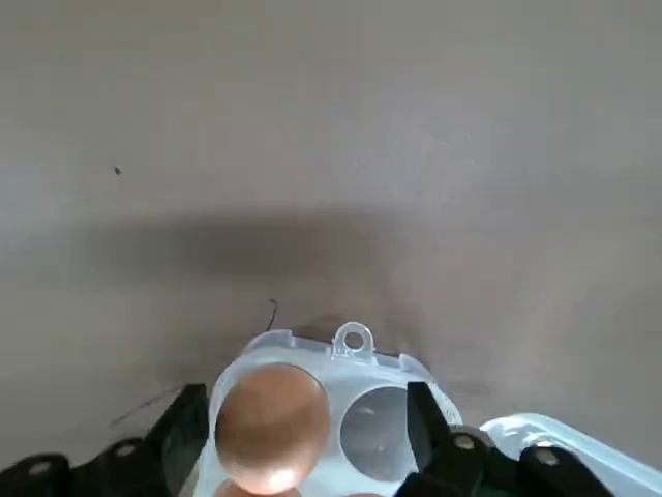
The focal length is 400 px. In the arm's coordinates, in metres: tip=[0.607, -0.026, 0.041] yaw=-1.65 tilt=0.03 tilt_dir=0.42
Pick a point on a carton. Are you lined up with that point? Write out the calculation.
Carton: pixel (341, 414)
Spot straight below the gripper: (310, 390)
Offset right in the picture ~ 0.012 m
Offset up in the picture ~ -0.012 m
Picture right, in the arm's axes = (cos(yaw), sin(yaw)) = (cos(-1.65), sin(-1.65)) = (-0.079, -0.997)
Picture up, in the arm's axes = (-sin(yaw), cos(yaw)) = (0.997, -0.079)
Move = offset right * picture right + offset up * picture up = 0.012 * (-0.079, -0.997) + (-0.012) * (0.997, -0.079) = (-0.013, -0.011) m
Target = tip + move = (0.607, -0.026) + (-0.013, -0.011) = (0.594, -0.037) m
Distance to move = sqrt((-0.013)**2 + (-0.011)**2) = 0.017 m
Lined up (within 0.02 m)? 0.017 < 0.02, so yes
